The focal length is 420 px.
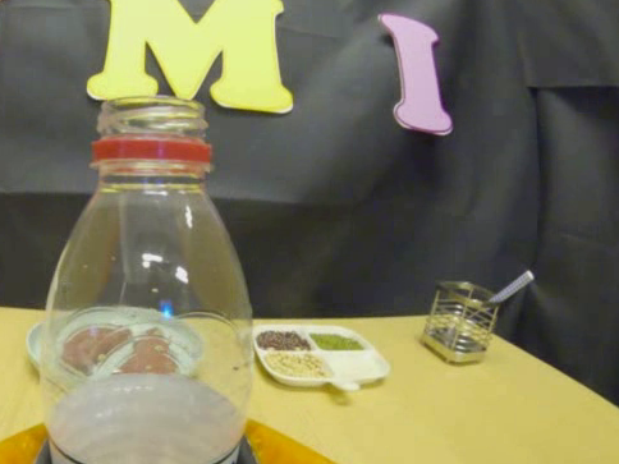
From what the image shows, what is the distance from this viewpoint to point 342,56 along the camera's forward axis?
75.0cm

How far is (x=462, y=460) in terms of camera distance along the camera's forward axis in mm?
337

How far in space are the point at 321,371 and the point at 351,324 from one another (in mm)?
224

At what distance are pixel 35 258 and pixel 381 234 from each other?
2.023 ft

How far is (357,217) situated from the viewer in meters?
0.777

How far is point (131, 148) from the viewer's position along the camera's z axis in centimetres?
9.4

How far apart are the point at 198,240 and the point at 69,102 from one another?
58.1 cm

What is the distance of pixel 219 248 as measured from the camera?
10.7cm

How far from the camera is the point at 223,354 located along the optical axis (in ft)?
0.330

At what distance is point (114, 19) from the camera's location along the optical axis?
1.833 ft

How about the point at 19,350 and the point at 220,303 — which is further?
the point at 19,350

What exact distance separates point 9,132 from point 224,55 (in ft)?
1.242

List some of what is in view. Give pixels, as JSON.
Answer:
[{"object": "wire holder", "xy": [458, 320]}, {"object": "clear plastic bottle", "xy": [143, 303]}, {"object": "plate", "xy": [36, 344]}]

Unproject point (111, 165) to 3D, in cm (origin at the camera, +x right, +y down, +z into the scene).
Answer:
(-4.8, -2.0, 9.5)

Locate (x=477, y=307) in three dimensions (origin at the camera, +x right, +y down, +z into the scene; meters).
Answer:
(0.247, 0.108, 0.550)

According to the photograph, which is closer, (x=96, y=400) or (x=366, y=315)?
(x=96, y=400)

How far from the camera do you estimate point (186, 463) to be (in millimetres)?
90

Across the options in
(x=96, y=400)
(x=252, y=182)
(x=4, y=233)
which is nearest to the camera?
(x=96, y=400)
